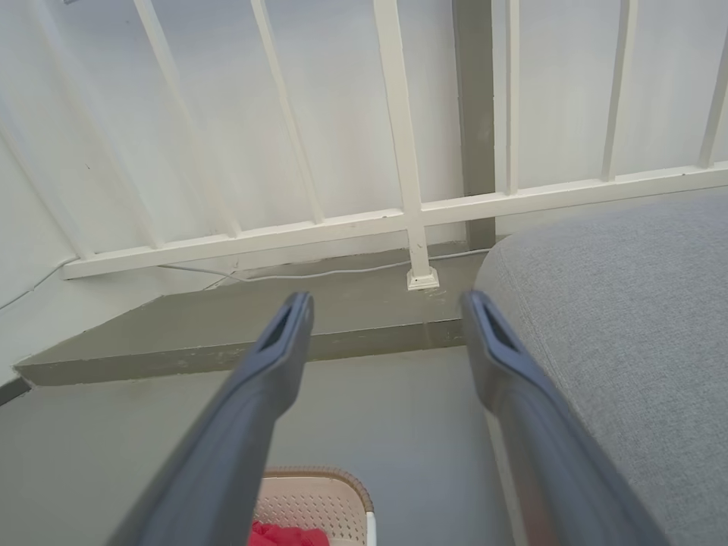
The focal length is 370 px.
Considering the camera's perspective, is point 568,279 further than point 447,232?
No

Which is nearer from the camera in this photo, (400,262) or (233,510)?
(233,510)

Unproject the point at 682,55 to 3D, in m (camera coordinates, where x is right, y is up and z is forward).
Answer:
(0.683, 0.468, 0.746)

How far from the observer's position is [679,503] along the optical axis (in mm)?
189

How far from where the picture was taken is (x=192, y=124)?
2.316 ft

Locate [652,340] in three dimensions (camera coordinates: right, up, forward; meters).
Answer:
(0.217, -0.051, 0.269)

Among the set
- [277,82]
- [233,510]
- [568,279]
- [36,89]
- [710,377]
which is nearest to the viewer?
[233,510]

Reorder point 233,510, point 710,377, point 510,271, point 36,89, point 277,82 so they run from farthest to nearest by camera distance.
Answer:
1. point 36,89
2. point 277,82
3. point 510,271
4. point 710,377
5. point 233,510

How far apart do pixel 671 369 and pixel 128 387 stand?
99.7cm

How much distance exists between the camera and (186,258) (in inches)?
33.79

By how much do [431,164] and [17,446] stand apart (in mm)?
1137

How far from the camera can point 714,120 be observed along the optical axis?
0.64m

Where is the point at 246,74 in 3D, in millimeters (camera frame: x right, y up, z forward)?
(-276, 468, 875)

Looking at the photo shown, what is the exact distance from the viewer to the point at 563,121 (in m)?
0.86

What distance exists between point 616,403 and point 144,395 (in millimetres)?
901

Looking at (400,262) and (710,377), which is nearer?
(710,377)

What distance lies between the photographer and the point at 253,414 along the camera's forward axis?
0.07 metres

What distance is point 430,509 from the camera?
519 millimetres

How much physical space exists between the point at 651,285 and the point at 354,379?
550 mm

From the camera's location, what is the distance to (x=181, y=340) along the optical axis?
856mm

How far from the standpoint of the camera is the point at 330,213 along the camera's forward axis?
1.04m

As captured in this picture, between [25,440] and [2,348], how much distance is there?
0.23 metres

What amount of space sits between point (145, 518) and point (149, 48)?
106.8 centimetres
